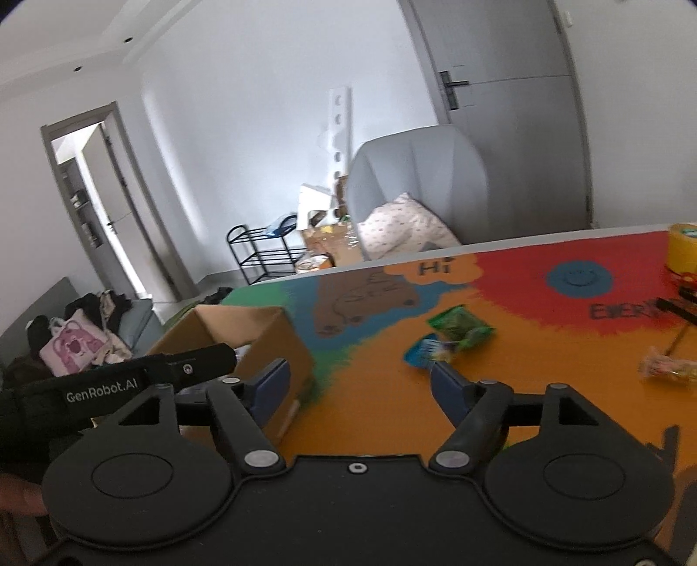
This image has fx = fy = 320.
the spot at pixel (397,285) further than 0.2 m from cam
Yes.

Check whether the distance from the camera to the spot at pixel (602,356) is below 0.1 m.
No.

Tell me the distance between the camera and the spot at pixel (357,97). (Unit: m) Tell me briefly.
1.69 m, roughly.

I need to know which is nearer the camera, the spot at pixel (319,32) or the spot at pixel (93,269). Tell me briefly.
It looks like the spot at pixel (319,32) is nearer.

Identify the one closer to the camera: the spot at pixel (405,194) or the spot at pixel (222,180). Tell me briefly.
The spot at pixel (405,194), by the look of it.

